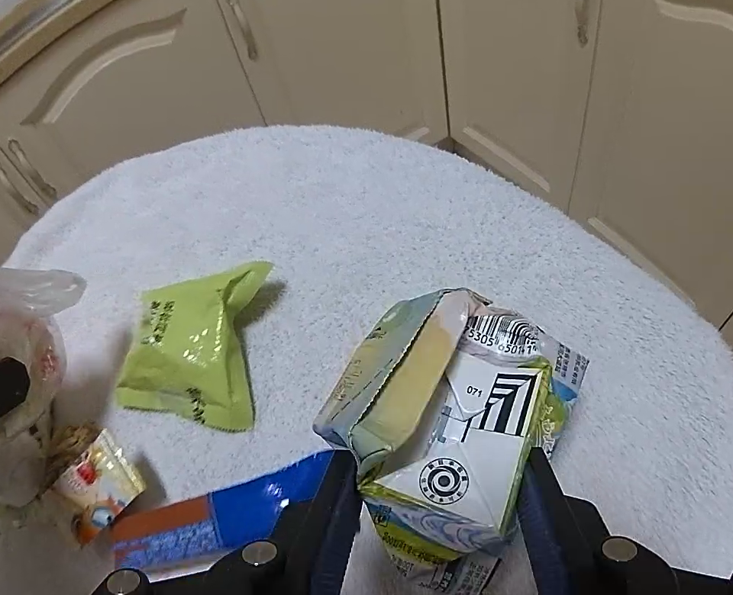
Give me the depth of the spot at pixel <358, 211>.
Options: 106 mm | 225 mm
225 mm
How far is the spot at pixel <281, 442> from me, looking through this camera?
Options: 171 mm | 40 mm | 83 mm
171 mm
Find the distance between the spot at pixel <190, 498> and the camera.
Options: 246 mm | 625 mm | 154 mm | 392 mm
154 mm
